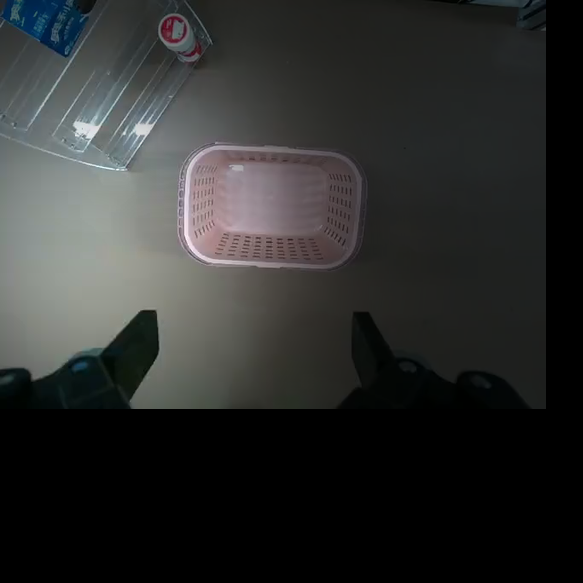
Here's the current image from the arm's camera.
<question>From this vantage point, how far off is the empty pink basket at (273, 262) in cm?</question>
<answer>55.4 cm</answer>
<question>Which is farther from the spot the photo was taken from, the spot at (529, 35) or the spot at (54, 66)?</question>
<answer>the spot at (529, 35)</answer>
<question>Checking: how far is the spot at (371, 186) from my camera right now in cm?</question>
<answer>70.8 cm</answer>
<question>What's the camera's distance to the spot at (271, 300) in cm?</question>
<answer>73.3 cm</answer>
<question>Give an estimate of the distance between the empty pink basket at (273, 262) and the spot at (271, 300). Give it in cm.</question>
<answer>21.2 cm</answer>
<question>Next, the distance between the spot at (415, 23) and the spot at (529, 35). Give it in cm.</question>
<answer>23.8 cm</answer>
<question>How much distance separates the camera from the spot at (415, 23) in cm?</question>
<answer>66.9 cm</answer>
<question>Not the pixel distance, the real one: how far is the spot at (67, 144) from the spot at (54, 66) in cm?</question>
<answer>14.2 cm</answer>
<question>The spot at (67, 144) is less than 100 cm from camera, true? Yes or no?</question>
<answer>yes</answer>
